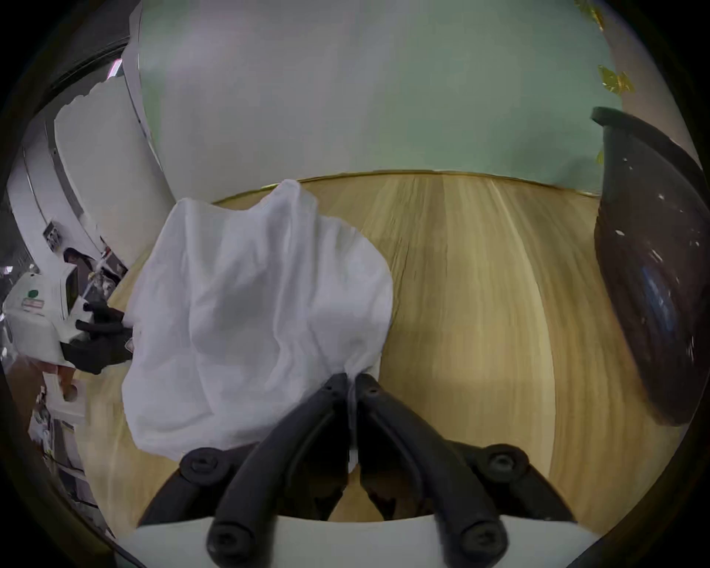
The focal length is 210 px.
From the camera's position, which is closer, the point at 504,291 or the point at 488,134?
the point at 504,291

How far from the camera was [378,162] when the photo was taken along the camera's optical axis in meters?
0.314

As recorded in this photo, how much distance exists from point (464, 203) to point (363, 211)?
0.123 metres

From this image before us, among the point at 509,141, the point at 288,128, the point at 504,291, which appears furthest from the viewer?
the point at 288,128

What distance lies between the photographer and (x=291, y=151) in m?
0.334

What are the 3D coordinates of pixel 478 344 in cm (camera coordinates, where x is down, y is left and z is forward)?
(3.8, -7.8, 11.5)

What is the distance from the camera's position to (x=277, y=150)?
338 millimetres

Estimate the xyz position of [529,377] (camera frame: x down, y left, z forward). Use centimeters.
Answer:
(5.6, -10.6, 9.1)

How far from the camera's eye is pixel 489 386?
9.7cm

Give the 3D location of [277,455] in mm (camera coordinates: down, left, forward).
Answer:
(51, 23, 46)

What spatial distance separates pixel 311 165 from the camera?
34.8 centimetres

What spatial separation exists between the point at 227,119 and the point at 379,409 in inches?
21.16

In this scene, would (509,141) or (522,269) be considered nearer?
(522,269)

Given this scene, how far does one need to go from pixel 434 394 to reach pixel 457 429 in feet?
0.083

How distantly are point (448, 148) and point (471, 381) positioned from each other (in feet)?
1.048

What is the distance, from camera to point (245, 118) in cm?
29.6

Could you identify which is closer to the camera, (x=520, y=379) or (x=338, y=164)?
(x=520, y=379)

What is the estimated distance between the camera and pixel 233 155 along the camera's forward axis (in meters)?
0.362

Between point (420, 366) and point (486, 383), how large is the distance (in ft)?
0.140

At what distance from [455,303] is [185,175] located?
71.3 cm

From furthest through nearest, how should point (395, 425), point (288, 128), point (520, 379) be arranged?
1. point (288, 128)
2. point (520, 379)
3. point (395, 425)

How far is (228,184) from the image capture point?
41.9 centimetres

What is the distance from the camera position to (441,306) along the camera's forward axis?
140mm
